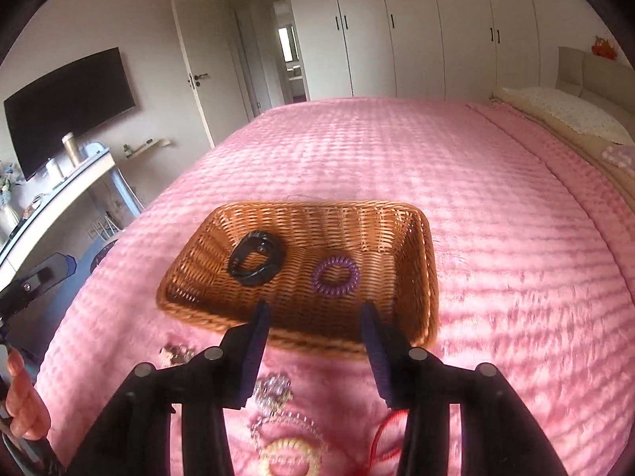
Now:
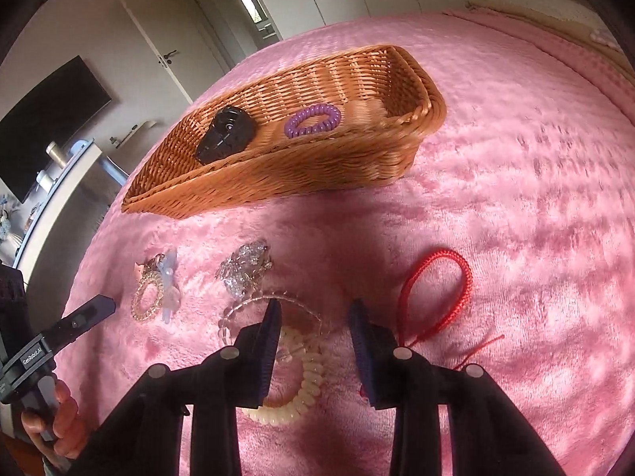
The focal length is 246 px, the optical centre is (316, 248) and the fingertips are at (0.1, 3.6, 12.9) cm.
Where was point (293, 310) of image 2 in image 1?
[306, 433]
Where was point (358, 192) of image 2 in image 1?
[361, 357]
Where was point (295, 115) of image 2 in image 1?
[321, 258]
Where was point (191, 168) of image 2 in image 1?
[219, 271]
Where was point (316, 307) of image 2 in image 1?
[321, 432]
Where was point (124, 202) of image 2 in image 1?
[160, 301]
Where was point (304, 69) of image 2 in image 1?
[337, 209]
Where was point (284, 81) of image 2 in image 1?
[316, 213]
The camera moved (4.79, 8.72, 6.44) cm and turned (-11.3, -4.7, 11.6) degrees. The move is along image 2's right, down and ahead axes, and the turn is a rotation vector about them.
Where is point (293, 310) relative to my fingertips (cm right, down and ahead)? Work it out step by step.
Match in image 1: (306, 433)
Lens distortion: too large to triangulate
Estimated depth ≈ 13.4 cm
Right of the camera = (x - centre x) * depth / focal length = (293 - 316) * 13.4 / 246 = -1.3 cm
Down from the camera = (y - centre y) * depth / focal length = (310 - 248) * 13.4 / 246 = 3.4 cm
Offset = (right, down, depth) - fingertips = (-1.3, 3.4, 13.4) - (0.1, 3.6, 12.9) = (-1.4, -0.2, 0.5) cm
If I closed now, would that point be between the fingertips? maybe
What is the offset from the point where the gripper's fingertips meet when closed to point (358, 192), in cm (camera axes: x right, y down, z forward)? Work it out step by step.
Match in image 1: (361, 357)
Lens distortion: too large to triangulate
Estimated depth ≈ 16.6 cm
Right of the camera = (x - centre x) * depth / focal length = (358 - 316) * 16.6 / 246 = 2.8 cm
Down from the camera = (y - centre y) * depth / focal length = (192 - 248) * 16.6 / 246 = -3.8 cm
Offset = (right, down, depth) - fingertips = (2.8, -3.8, 16.6) - (0.1, 3.6, 12.9) = (2.7, -7.4, 3.7) cm
If I closed now, would that point be between the fingertips? no
